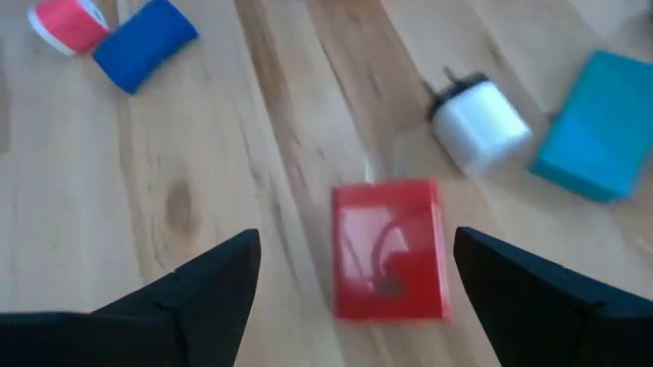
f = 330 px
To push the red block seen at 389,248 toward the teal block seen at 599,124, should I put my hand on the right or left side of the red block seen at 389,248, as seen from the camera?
left
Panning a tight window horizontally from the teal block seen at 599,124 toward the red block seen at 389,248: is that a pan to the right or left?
left
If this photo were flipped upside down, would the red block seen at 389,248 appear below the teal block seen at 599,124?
no
